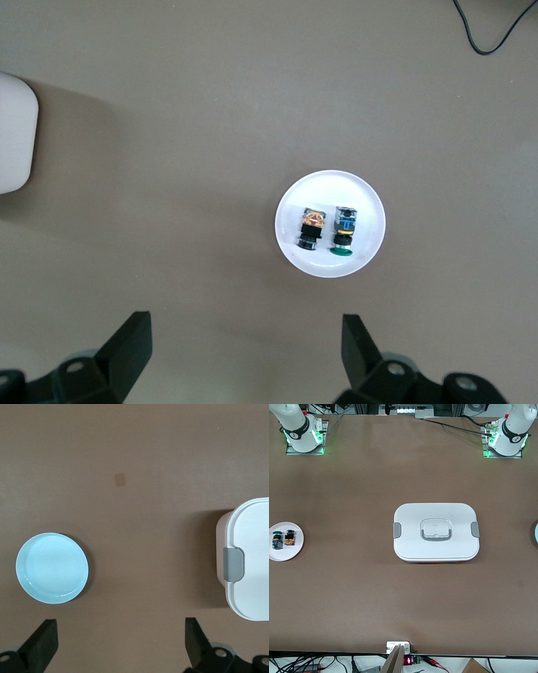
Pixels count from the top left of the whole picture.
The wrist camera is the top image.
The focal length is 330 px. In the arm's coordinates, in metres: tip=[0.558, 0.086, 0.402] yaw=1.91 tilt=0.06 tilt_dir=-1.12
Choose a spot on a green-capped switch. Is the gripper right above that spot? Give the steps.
Green-capped switch: pixel (343, 230)
Spot straight below the gripper: (275, 210)
Error right in the picture ≈ 0.111 m
Error up in the picture ≈ -0.031 m
Picture right, in the arm's axes = (cos(yaw), sin(yaw)) = (cos(1.91), sin(1.91)) = (-0.333, 0.943)
Picture up, in the arm's axes = (-sin(yaw), cos(yaw)) = (-0.943, -0.333)
Move = error right × picture right + error up × picture up = 0.111 × (-0.333, 0.943) + (-0.031) × (-0.943, -0.333) = (-0.008, 0.115) m
New position = tip + move = (0.558, 0.086) + (-0.008, 0.115) = (0.550, 0.201) m
Distance to move = √((-0.008)² + 0.115²) = 0.115 m
Lined up (within 0.02 m)? 0.115 ≥ 0.02, so no
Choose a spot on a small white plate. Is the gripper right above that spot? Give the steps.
Small white plate: pixel (328, 191)
Spot straight below the gripper: (275, 210)
Error right in the picture ≈ 0.090 m
Error up in the picture ≈ 0.031 m
Picture right, in the arm's axes = (cos(yaw), sin(yaw)) = (cos(1.91), sin(1.91)) = (-0.333, 0.943)
Picture up, in the arm's axes = (-sin(yaw), cos(yaw)) = (-0.943, -0.333)
Move = error right × picture right + error up × picture up = 0.090 × (-0.333, 0.943) + 0.031 × (-0.943, -0.333) = (-0.059, 0.075) m
New position = tip + move = (0.558, 0.086) + (-0.059, 0.075) = (0.499, 0.161) m
Distance to move = √((-0.059)² + 0.075²) = 0.095 m
Lined up (within 0.02 m)? 0.095 ≥ 0.02, so no
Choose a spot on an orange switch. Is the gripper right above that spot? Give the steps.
Orange switch: pixel (311, 228)
Spot straight below the gripper: (275, 210)
Error right in the picture ≈ 0.059 m
Error up in the picture ≈ -0.028 m
Picture right, in the arm's axes = (cos(yaw), sin(yaw)) = (cos(1.91), sin(1.91)) = (-0.333, 0.943)
Picture up, in the arm's axes = (-sin(yaw), cos(yaw)) = (-0.943, -0.333)
Move = error right × picture right + error up × picture up = 0.059 × (-0.333, 0.943) + (-0.028) × (-0.943, -0.333) = (0.007, 0.065) m
New position = tip + move = (0.558, 0.086) + (0.007, 0.065) = (0.565, 0.151) m
Distance to move = √(0.007² + 0.065²) = 0.065 m
Lined up (within 0.02 m)? 0.065 ≥ 0.02, so no
